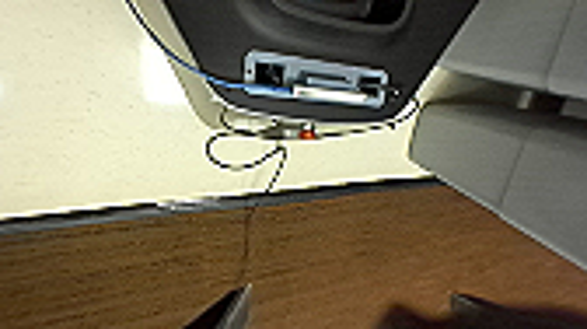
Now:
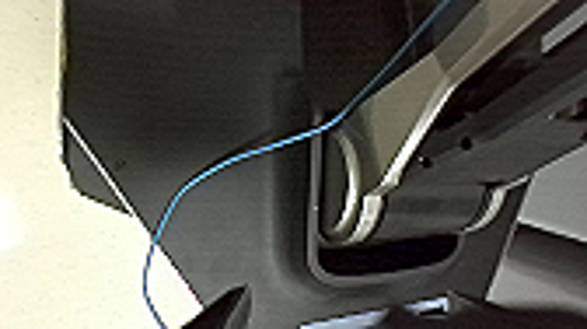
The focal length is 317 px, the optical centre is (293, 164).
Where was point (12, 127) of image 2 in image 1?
out of view
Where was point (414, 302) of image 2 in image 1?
[357, 64]
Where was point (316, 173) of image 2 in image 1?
out of view
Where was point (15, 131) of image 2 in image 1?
out of view
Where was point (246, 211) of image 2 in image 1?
out of view
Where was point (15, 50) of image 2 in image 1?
out of view
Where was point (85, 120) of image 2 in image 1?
out of view
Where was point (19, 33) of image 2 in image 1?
out of view
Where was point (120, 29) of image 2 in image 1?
out of view
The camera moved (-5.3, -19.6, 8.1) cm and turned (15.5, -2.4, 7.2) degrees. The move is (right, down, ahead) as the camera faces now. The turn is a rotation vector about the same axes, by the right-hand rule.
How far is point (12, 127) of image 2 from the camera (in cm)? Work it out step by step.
In image 1: out of view, so can't triangulate
Depth by eye ~ 52.4 cm
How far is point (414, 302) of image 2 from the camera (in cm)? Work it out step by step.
In image 1: (357, 64)
Lens distortion: small
Without the rotation = (357, 64) rotated by (-15.5, 2.4, -7.2) degrees = (360, 145)
Parallax in y = 145 - 302 = -157 px
Pixels from centre = 145 - 164 = -19 px
Depth = (focal length * move down - pixels from centre * move ahead) / parallax = (317 * (-19.6) - (-19) * 8.1) / (-157) = (-6213.2 - (-153.9)) / (-157) = -6059.3 / (-157) = 38.6 cm
